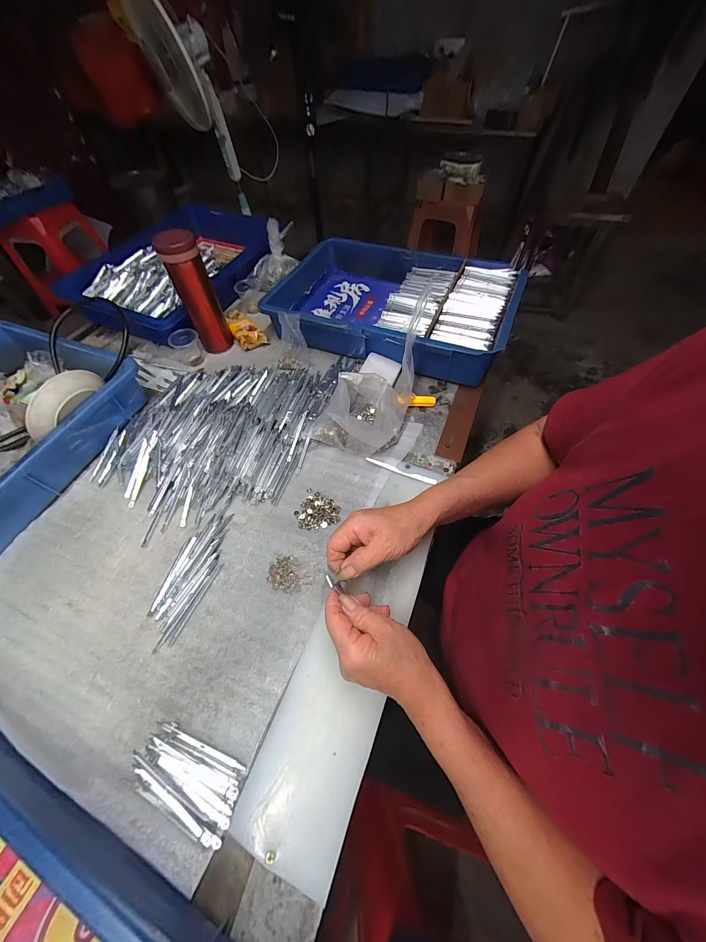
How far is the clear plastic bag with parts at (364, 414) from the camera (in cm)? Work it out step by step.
Endpoints: (329, 401), (403, 426)
Physical size ≈ 11.6 cm
Apparent size = sqrt((403 - 329)^2 + (426 - 401)^2) = 78 px
Focal length ≈ 310 px
Depth = focal length * physical size / apparent size = 310 * 11.6 / 78 = 46.1 cm
